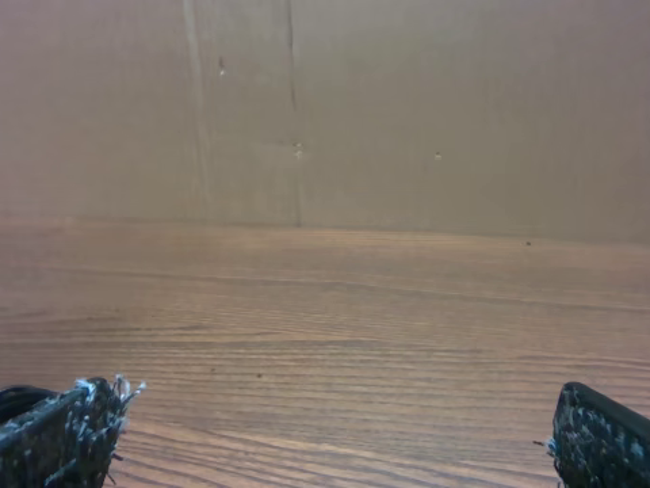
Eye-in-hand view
How much further from the lens than the spot at pixel 539,321 is the spot at pixel 619,191? Tell me briefly.
=> Something like 0.126 metres.
Is the spot at pixel 362,159 in excess of 0.3 metres from the lens? Yes or no?
=> yes
I'm wondering how far the spot at pixel 451,79 is from the spot at pixel 383,323. Tell me briefly.
=> Just about 0.318 metres.
does the camera sit more than 1.2 metres from the spot at pixel 451,79
Yes or no?
=> no
distance camera the spot at pixel 443,164
Tell me briefly.
=> 0.582 metres, roughly.
